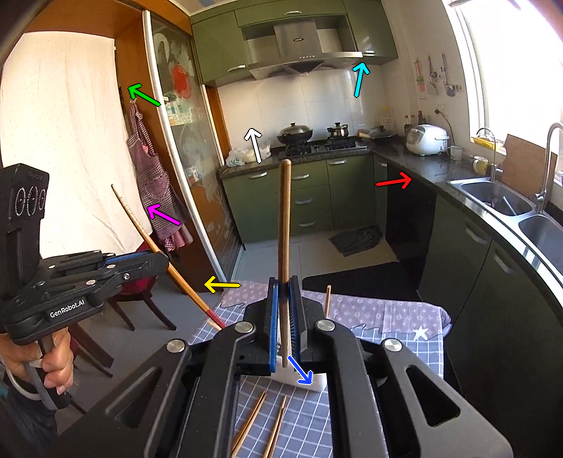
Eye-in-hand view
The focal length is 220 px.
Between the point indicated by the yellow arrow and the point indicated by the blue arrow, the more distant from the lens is the point indicated by the yellow arrow.
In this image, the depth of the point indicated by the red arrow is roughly 105.6 cm.
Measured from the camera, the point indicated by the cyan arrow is 156.9 cm away.
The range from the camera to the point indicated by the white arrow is 200.0 cm.
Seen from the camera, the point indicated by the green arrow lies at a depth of 87.8 cm.
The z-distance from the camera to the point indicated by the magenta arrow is 117.2 cm.
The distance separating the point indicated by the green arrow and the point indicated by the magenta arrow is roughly 80.6 cm.
